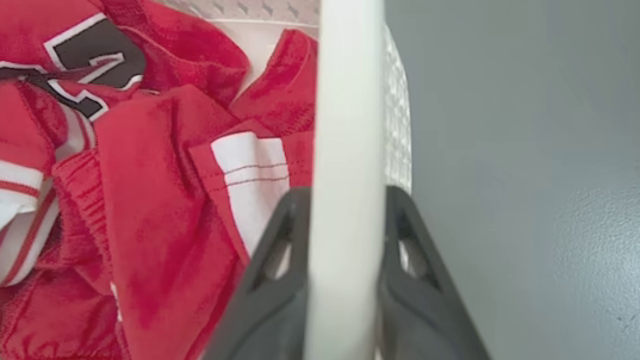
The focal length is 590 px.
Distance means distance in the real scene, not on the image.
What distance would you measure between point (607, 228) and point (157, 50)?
0.676ft

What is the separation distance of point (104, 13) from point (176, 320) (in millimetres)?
129

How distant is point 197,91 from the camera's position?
0.238 meters

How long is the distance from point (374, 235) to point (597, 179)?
0.642 ft

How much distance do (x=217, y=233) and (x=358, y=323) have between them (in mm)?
156

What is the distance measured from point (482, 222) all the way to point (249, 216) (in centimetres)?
10.7

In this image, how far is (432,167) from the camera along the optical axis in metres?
0.271

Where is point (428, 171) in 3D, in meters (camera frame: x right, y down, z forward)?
(0.050, -0.004, 0.271)

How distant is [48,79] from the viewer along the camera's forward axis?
23.9 centimetres

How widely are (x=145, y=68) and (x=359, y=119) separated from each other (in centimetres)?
18.2

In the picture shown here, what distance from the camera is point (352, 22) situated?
3.77 inches

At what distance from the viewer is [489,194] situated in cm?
26.3

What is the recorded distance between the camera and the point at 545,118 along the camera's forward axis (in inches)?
10.17

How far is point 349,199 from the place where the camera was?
0.090m

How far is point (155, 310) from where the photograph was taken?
22.7 cm

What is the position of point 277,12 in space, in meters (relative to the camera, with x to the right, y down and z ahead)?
(-0.018, -0.073, 0.252)

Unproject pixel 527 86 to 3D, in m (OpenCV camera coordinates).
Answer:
(0.094, -0.042, 0.261)

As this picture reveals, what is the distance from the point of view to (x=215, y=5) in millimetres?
251
